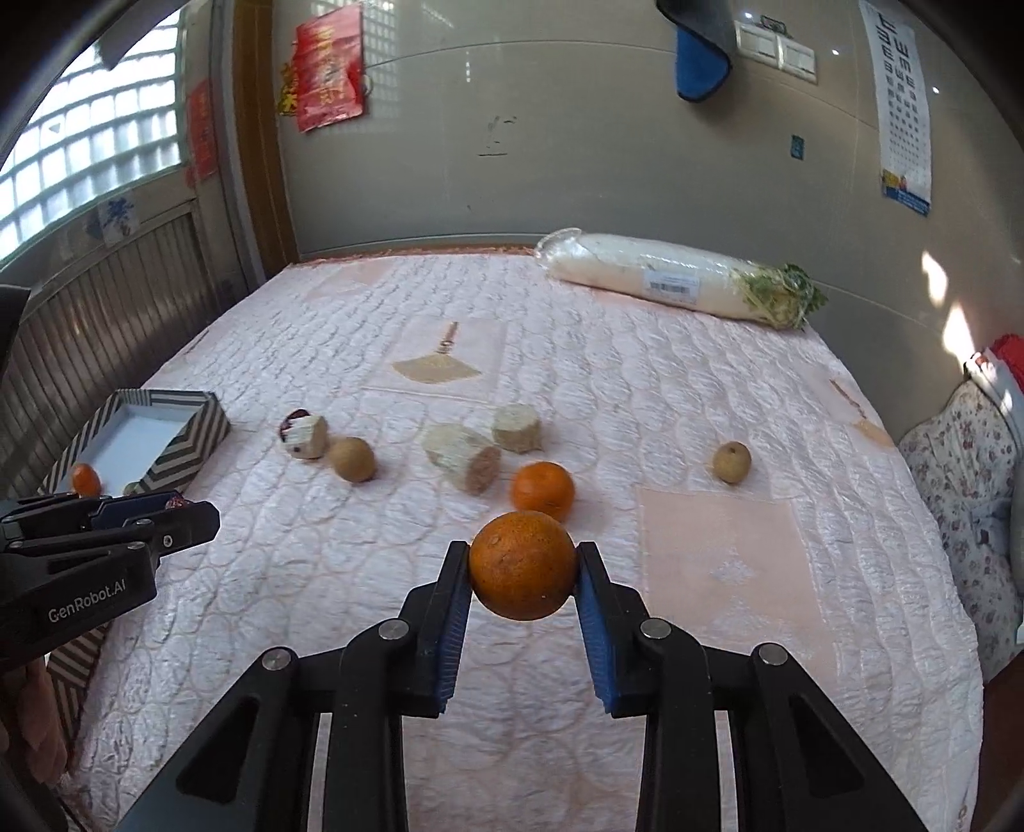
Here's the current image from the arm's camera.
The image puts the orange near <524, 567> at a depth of 10.0 cm.
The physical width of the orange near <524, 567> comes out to 3.0 cm.
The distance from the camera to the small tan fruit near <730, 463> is 20.4 cm.
